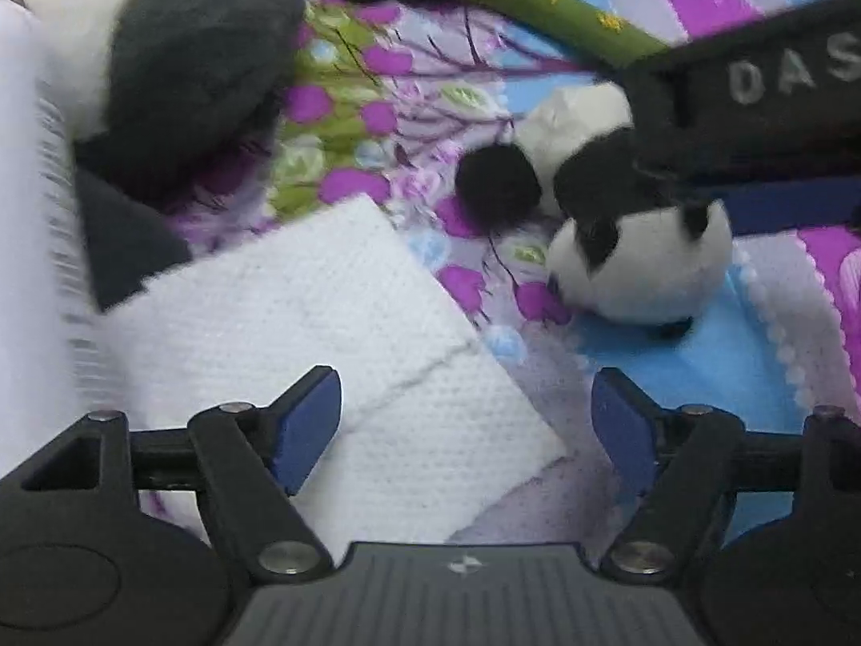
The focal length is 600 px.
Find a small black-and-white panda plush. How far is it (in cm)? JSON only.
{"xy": [649, 266], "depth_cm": 17.0}
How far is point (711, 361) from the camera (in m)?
0.193
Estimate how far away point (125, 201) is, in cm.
17.4
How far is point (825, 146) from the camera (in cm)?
5.9
